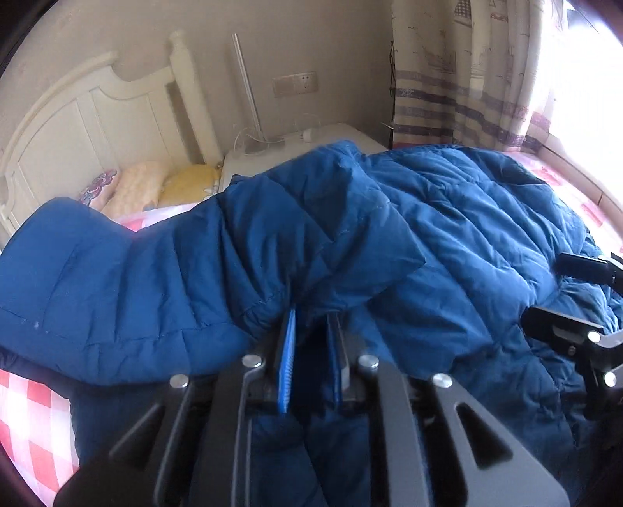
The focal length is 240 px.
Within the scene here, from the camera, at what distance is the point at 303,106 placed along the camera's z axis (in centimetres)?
80.3

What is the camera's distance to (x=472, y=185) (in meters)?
0.168

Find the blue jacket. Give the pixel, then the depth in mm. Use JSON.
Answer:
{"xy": [389, 242], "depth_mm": 112}

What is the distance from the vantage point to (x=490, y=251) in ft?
0.415

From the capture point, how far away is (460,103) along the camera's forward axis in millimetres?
493

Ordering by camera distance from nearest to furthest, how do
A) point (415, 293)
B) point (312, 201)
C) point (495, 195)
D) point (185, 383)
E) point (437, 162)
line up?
point (185, 383) < point (415, 293) < point (312, 201) < point (495, 195) < point (437, 162)

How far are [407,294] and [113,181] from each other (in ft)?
2.919

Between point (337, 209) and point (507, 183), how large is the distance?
0.214 metres

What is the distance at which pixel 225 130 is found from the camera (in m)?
0.785

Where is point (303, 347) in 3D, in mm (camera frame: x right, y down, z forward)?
(-4, 46, 118)

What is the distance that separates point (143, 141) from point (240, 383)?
978 mm

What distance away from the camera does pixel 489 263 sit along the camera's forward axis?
120 millimetres

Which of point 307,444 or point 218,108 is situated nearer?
point 307,444

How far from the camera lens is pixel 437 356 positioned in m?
0.097

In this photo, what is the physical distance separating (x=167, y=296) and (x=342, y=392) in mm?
112

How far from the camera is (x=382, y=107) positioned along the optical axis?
0.859 metres

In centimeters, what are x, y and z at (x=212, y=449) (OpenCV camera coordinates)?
(-2.3, 4.5, 3.9)

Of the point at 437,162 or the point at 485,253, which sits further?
the point at 437,162
